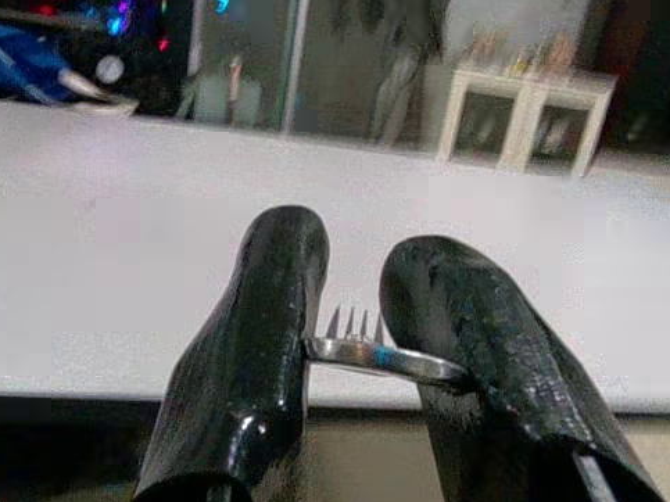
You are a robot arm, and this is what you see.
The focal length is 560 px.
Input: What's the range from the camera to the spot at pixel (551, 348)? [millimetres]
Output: about 69 millimetres
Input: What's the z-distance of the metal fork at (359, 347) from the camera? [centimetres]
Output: about 6.7 centimetres
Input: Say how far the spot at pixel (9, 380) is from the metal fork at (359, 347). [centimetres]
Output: about 24.2 centimetres
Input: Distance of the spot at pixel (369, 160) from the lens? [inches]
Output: about 33.2 inches
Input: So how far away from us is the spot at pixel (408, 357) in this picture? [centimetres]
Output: about 6.7 centimetres
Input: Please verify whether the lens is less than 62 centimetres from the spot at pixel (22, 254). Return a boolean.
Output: true
